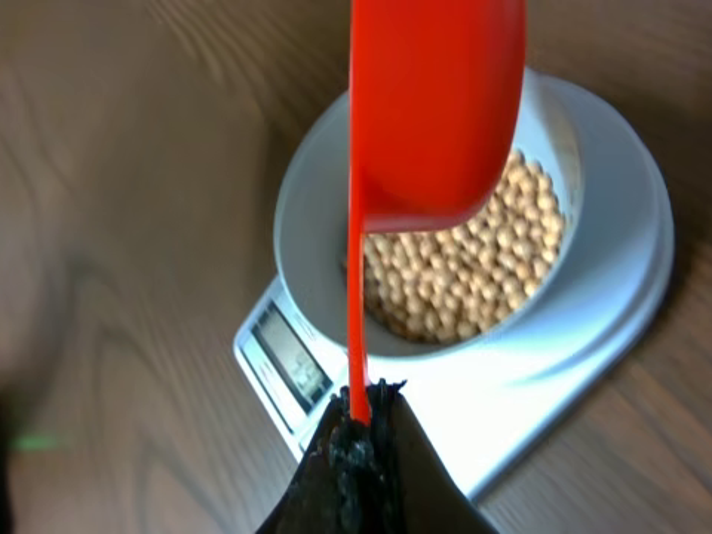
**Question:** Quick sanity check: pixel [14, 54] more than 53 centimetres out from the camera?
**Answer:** yes

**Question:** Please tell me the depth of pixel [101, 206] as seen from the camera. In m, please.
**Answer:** 0.448 metres

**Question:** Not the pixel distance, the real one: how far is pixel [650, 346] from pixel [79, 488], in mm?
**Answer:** 385 millimetres

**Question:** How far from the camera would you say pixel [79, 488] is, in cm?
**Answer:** 35.3 centimetres

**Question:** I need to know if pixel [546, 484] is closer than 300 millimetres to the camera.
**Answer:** yes

